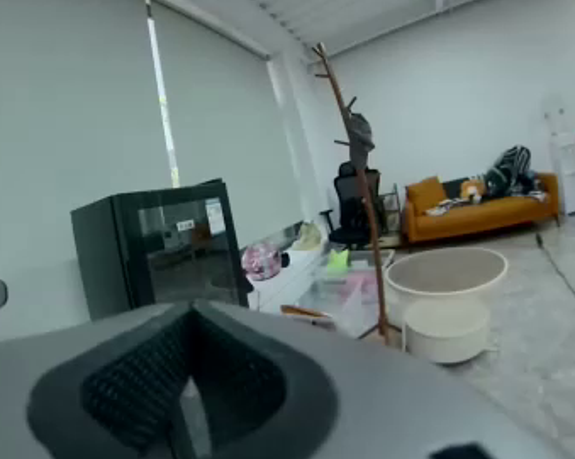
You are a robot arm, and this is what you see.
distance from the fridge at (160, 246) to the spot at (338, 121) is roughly 3.43 meters
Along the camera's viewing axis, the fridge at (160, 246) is 0.56 meters out.
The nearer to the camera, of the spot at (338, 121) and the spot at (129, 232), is the spot at (129, 232).
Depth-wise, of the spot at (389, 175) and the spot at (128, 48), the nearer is the spot at (128, 48).
